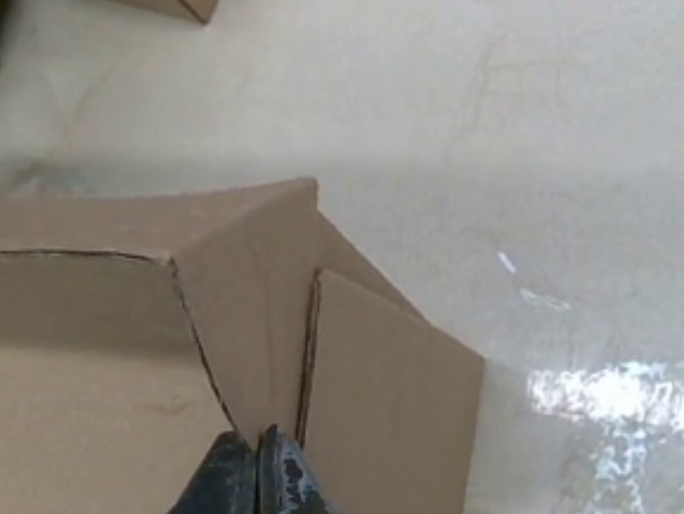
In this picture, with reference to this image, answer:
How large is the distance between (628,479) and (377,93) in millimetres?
171

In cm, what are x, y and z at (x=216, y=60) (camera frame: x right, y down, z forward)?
(-5.4, -8.2, 39.9)

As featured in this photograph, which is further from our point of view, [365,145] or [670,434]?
[365,145]

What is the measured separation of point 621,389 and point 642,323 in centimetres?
2.4

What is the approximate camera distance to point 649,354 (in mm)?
319

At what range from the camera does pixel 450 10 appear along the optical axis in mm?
372

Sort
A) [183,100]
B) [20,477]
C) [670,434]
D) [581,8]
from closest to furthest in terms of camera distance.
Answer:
[20,477] → [670,434] → [581,8] → [183,100]

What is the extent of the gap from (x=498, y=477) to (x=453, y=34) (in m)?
0.168

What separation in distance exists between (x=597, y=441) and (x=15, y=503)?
0.684 ft

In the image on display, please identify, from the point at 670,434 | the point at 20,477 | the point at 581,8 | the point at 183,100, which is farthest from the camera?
the point at 183,100

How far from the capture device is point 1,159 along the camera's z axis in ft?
1.383

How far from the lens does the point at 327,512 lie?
0.106 meters

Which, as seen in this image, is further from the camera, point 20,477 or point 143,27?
point 143,27

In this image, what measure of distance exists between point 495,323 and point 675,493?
8.2cm

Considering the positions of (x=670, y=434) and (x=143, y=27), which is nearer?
(x=670, y=434)

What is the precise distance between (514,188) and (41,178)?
207mm

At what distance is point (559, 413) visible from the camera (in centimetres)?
32.2

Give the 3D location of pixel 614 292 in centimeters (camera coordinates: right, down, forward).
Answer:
(9.3, 1.3, 32.8)

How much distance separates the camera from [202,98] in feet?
1.301

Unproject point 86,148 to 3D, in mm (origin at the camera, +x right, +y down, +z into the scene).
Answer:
(-113, -48, 408)

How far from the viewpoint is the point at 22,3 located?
17.26 inches

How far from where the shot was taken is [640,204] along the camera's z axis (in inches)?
13.08

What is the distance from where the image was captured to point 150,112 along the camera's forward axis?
0.403m
